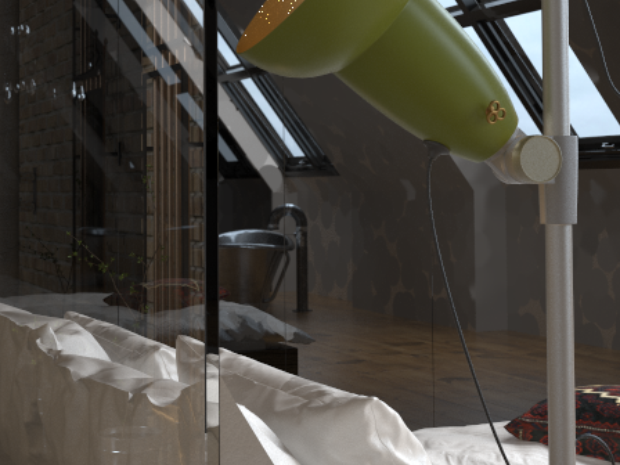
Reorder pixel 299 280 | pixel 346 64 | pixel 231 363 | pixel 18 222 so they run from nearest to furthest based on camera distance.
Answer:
pixel 346 64, pixel 18 222, pixel 231 363, pixel 299 280

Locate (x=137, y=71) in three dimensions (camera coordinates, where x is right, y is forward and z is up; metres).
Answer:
(-0.13, 0.92, 0.12)

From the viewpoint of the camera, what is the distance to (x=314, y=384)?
1.79 meters

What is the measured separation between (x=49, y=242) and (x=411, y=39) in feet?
1.49

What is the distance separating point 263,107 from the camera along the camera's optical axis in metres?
4.78

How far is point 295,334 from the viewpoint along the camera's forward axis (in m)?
4.87

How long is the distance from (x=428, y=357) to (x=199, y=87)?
4407mm

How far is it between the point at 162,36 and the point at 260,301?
13.0 ft

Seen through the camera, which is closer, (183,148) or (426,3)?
(183,148)

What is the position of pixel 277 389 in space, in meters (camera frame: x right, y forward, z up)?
(-0.05, 1.81, -0.23)

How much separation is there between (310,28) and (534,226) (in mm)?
4517

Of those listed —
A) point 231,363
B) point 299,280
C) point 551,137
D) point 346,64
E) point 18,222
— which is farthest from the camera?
point 299,280

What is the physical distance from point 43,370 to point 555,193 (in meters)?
0.54

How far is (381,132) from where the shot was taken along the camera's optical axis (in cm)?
500

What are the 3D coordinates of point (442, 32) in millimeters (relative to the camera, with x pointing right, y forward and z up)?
(104, 961, 158)

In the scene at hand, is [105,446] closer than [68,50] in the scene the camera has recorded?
Yes

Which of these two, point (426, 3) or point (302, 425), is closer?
point (426, 3)

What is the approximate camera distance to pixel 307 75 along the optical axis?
3.16 feet

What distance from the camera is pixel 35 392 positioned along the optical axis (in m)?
1.27

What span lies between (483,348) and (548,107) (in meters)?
4.26

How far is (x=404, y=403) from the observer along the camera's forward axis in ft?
16.7

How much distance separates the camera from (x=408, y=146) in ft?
16.6

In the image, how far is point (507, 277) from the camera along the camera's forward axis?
5.26 meters
